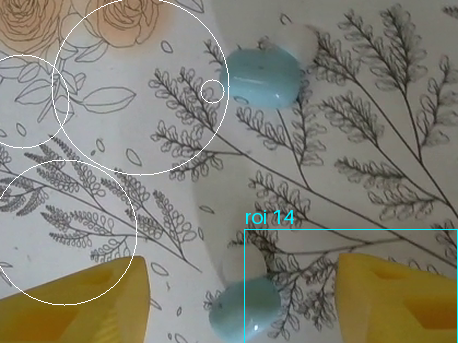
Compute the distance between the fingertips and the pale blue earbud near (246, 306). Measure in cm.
2.6 cm
